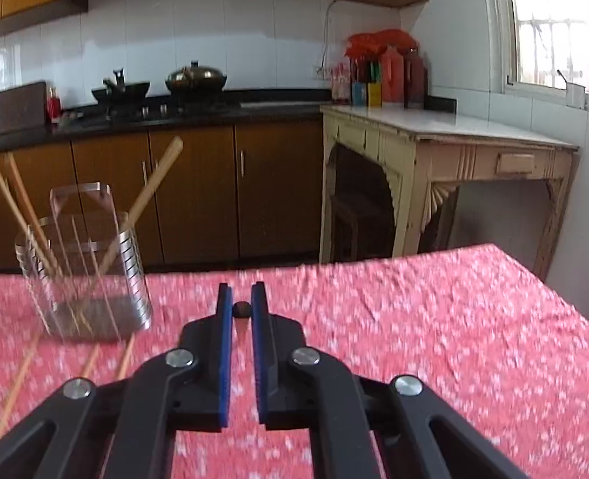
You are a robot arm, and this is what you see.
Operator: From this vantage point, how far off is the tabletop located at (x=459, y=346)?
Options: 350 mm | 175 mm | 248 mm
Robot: 350 mm
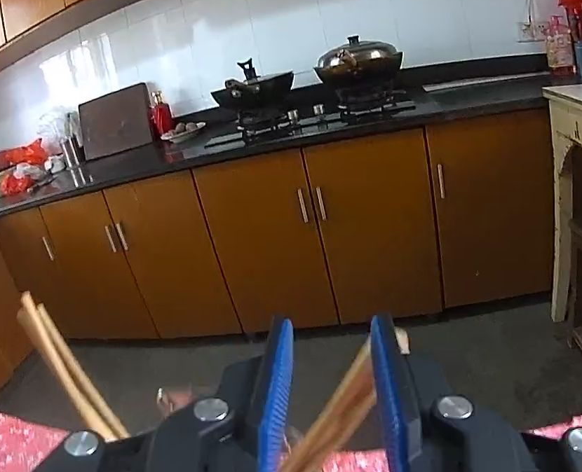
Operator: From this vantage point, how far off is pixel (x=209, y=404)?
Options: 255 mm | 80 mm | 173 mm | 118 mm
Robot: 80 mm
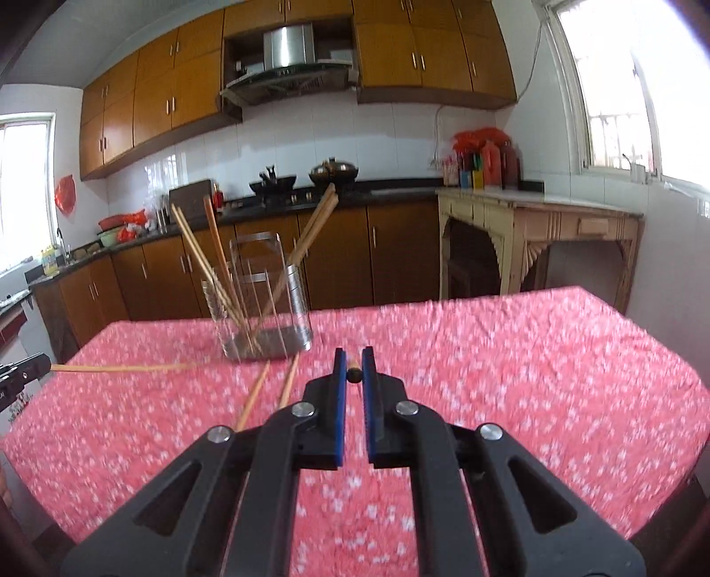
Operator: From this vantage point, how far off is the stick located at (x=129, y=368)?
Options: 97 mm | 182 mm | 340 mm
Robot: 340 mm
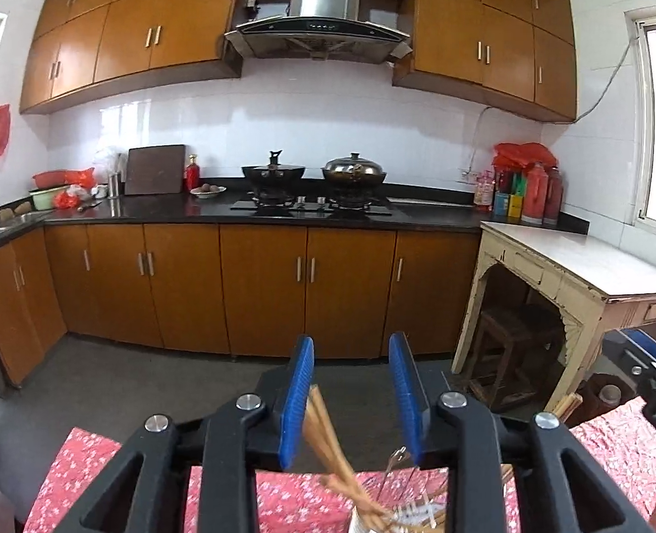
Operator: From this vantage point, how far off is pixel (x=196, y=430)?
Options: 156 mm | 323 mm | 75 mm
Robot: 75 mm
